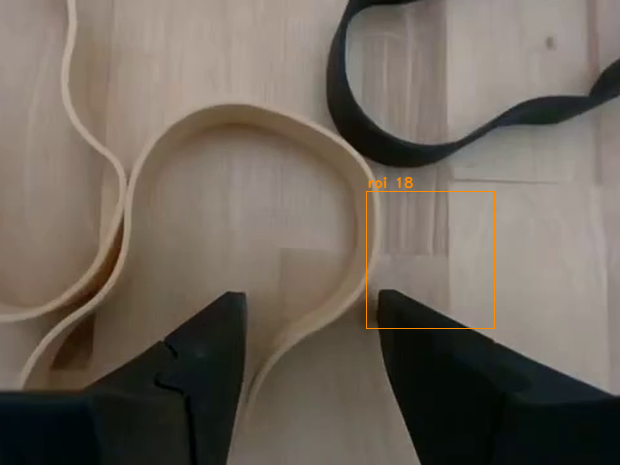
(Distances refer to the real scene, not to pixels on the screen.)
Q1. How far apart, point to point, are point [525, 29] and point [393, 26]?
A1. Roughly 39mm in a straight line.

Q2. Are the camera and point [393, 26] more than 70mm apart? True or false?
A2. true

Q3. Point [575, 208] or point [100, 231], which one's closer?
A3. Point [100, 231] is nearer the lens.

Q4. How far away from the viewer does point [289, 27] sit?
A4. Approximately 114mm.

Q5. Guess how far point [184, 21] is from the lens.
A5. Roughly 109mm.

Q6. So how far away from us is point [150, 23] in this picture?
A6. 108mm.

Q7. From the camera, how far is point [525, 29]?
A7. The depth is 126mm.

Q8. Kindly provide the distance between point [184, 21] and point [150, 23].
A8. My estimate is 9mm.

